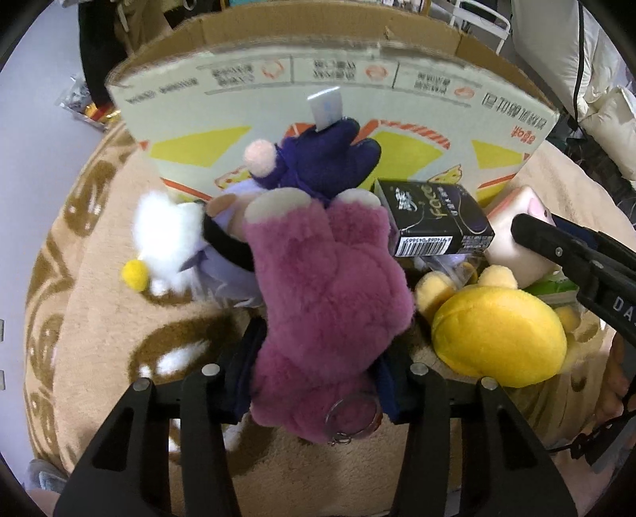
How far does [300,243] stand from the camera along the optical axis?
7.1 centimetres

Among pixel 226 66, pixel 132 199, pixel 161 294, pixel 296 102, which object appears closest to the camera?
pixel 226 66

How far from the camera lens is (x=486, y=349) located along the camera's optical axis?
0.09 m

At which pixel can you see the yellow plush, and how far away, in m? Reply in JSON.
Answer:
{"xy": [497, 330], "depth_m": 0.085}

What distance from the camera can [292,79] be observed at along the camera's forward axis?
78mm

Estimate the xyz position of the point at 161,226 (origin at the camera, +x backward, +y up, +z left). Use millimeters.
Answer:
(-108, 17, 78)

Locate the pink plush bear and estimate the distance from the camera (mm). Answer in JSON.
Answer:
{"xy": [330, 294], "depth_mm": 72}

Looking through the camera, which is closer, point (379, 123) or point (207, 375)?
point (207, 375)

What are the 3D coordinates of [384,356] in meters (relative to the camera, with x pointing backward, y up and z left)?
(-0.083, -0.036, -0.026)

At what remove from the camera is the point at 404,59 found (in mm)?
68

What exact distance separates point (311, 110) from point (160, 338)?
0.521 ft

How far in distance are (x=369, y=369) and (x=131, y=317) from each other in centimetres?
15.9

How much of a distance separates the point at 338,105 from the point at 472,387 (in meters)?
0.12

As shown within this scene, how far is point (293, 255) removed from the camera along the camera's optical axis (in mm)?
72

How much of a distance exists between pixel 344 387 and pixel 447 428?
0.04 m

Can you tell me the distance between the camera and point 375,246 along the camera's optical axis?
0.285 feet

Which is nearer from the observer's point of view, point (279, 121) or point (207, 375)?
point (207, 375)

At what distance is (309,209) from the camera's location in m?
0.07

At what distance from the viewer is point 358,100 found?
9.0 centimetres
